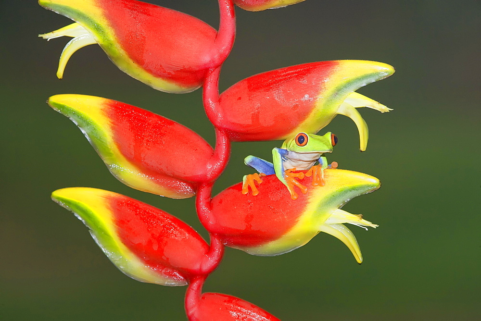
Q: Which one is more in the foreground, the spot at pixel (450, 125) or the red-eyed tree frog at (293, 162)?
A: The red-eyed tree frog at (293, 162)
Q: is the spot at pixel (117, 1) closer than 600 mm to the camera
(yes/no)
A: Yes
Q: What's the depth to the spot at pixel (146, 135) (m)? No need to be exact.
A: Roughly 0.29 m
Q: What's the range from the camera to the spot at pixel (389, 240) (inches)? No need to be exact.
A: Roughly 14 in
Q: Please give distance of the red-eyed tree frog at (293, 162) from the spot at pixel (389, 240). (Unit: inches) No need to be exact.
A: Roughly 4 in
